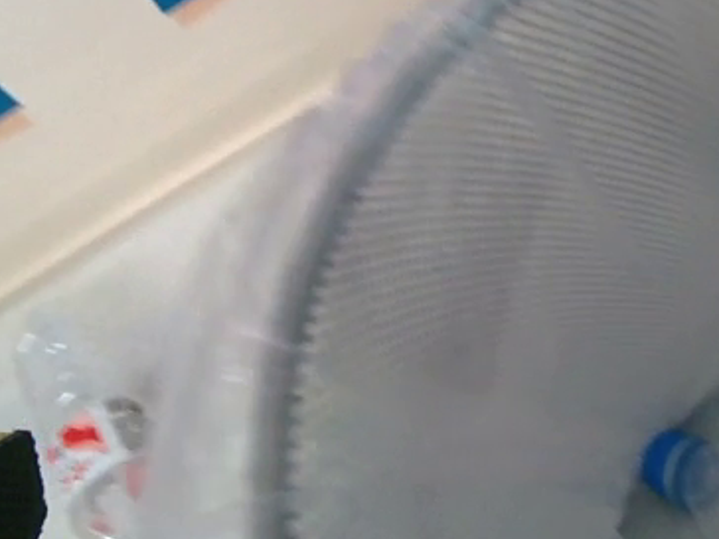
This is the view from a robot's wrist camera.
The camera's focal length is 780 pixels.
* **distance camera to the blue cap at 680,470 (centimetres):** 35
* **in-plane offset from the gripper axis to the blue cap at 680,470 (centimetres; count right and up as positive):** [+12, -19]
